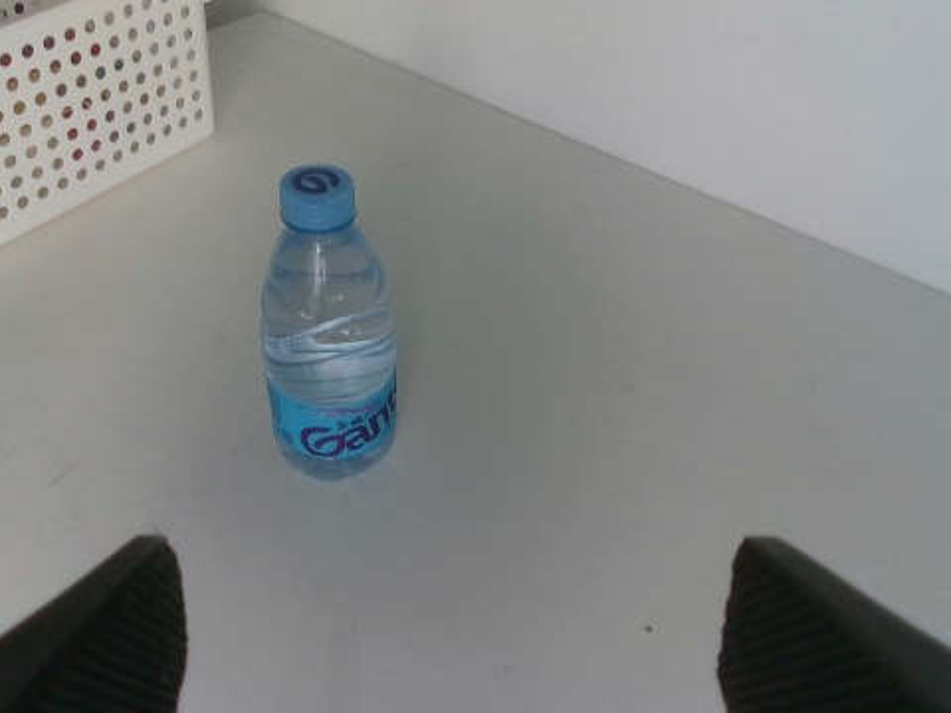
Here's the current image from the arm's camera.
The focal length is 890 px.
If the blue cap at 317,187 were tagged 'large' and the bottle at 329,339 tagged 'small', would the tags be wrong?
Yes
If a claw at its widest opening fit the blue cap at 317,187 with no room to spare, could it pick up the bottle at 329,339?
No
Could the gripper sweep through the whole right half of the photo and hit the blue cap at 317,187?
No
